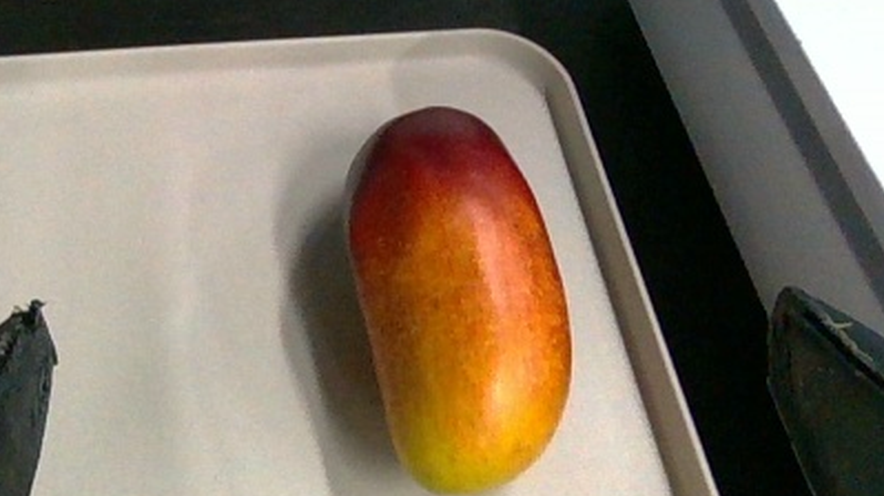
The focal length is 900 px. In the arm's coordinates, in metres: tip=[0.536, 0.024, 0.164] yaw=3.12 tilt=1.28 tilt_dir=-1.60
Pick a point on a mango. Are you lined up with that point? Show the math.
Mango: at (459, 302)
Spot straight below the gripper: below the picture
Offset right in the picture ≈ 0.029 m
Offset up in the picture ≈ 0.073 m
Picture right, in the arm's axes = (cos(yaw), sin(yaw)) = (cos(3.12), sin(3.12)) = (-1.000, 0.022)
Picture up, in the arm's axes = (-sin(yaw), cos(yaw)) = (-0.022, -1.000)
Move = offset right × picture right + offset up × picture up = 0.029 × (-1.000, 0.022) + 0.073 × (-0.022, -1.000) = (-0.031, -0.072) m
New position = tip + move = (0.536, 0.024) + (-0.031, -0.072) = (0.505, -0.048) m
Length of the move = √((-0.031)² + (-0.072)²) = 0.078 m
Lined up (within 0.02 m)? 0.078 ≥ 0.02, so no
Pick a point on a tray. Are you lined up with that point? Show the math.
Tray: at (43, 211)
Spot straight below the gripper: below the picture
Offset right in the picture ≈ -0.106 m
Offset up in the picture ≈ 0.144 m
Picture right, in the arm's axes = (cos(yaw), sin(yaw)) = (cos(3.12), sin(3.12)) = (-1.000, 0.022)
Picture up, in the arm's axes = (-sin(yaw), cos(yaw)) = (-0.022, -1.000)
Move = offset right × picture right + offset up × picture up = -0.106 × (-1.000, 0.022) + 0.144 × (-0.022, -1.000) = (0.103, -0.146) m
New position = tip + move = (0.536, 0.024) + (0.103, -0.146) = (0.639, -0.122) m
Length of the move = √(0.103² + (-0.146)²) = 0.179 m
Lined up (within 0.02 m)? 0.179 ≥ 0.02, so no
